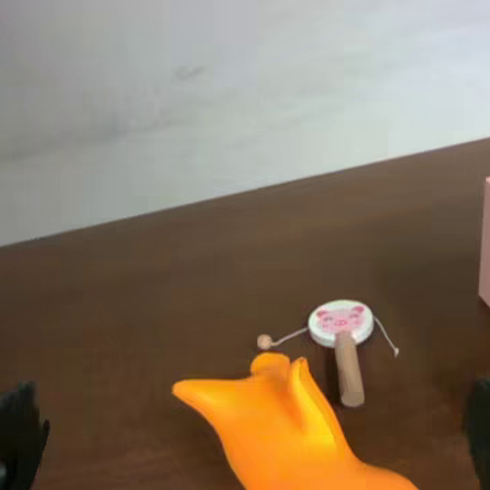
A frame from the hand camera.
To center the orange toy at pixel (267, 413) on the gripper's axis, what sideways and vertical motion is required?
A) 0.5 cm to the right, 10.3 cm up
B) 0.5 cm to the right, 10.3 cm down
B
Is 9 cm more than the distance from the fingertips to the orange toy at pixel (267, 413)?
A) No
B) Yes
A
